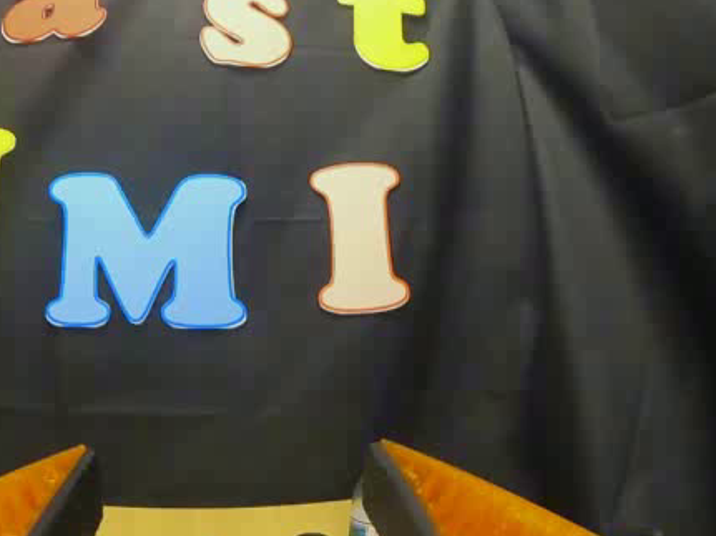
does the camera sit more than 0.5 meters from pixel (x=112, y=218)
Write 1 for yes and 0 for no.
1

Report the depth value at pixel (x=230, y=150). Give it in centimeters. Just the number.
93.1

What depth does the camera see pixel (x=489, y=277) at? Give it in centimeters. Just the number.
99.3

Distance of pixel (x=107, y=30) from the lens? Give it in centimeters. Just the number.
88.0

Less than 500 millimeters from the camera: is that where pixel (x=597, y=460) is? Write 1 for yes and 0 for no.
0

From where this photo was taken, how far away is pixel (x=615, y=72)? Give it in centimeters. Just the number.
84.0

